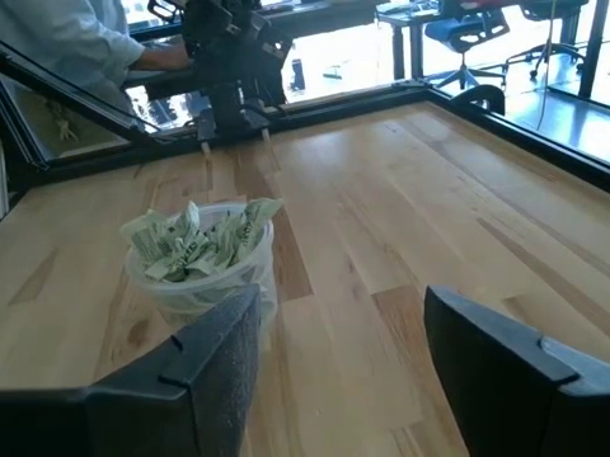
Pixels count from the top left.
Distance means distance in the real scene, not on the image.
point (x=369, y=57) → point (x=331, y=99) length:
223.0 cm.
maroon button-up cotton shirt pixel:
Maroon button-up cotton shirt not found.
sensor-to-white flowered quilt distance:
No white flowered quilt in this image.
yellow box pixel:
Not in frame.
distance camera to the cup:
26.1 cm.
